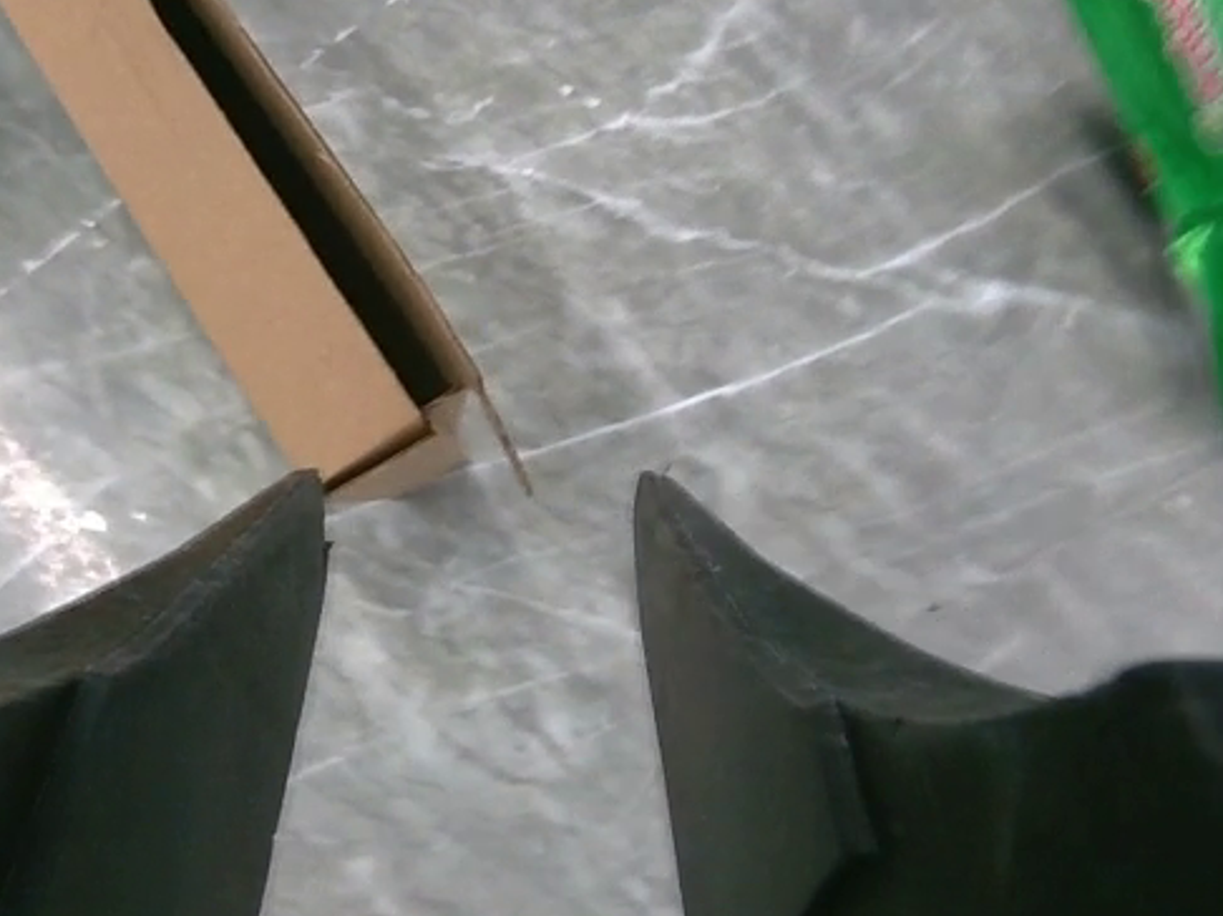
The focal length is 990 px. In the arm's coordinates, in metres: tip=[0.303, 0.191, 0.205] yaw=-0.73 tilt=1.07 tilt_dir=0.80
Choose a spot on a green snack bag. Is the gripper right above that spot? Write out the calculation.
Green snack bag: pixel (1194, 33)
Going straight down, the gripper lands at: (461, 539)
Offset right in the image ≈ 0.221 m
Offset up in the image ≈ 0.152 m
Image right, in the arm's axes = (cos(yaw), sin(yaw)) = (cos(-0.73), sin(-0.73)) = (0.745, -0.667)
Image up, in the arm's axes = (-sin(yaw), cos(yaw)) = (0.667, 0.745)
Move = offset right · image right + offset up · image up = 0.221 · (0.745, -0.667) + 0.152 · (0.667, 0.745) = (0.266, -0.034) m
Goal = tip + move = (0.303, 0.191) + (0.266, -0.034) = (0.569, 0.157) m
Distance to move = √(0.266² + (-0.034)²) = 0.268 m
Lined up (within 0.02 m)? 0.268 ≥ 0.02, so no
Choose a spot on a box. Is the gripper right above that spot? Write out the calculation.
Box: pixel (300, 285)
Going straight down, the gripper lands at: (461, 539)
Offset right in the image ≈ -0.038 m
Offset up in the image ≈ 0.050 m
Image right, in the arm's axes = (cos(yaw), sin(yaw)) = (cos(-0.73), sin(-0.73)) = (0.745, -0.667)
Image up, in the arm's axes = (-sin(yaw), cos(yaw)) = (0.667, 0.745)
Move = offset right · image right + offset up · image up = -0.038 · (0.745, -0.667) + 0.050 · (0.667, 0.745) = (0.005, 0.063) m
Goal = tip + move = (0.303, 0.191) + (0.005, 0.063) = (0.308, 0.254) m
Distance to move = √(0.005² + 0.063²) = 0.063 m
Lined up (within 0.02 m)? 0.063 ≥ 0.02, so no
